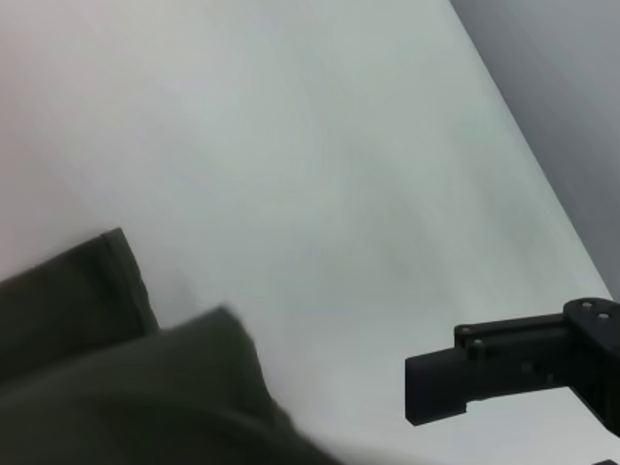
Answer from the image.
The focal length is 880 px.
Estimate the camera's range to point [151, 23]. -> 37.9 centimeters.
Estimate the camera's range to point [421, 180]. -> 48.1 centimeters.
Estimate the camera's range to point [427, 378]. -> 24.0 centimeters.
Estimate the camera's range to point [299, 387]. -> 36.6 centimeters.
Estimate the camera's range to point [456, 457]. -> 42.1 centimeters.
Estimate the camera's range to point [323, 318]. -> 39.0 centimeters.
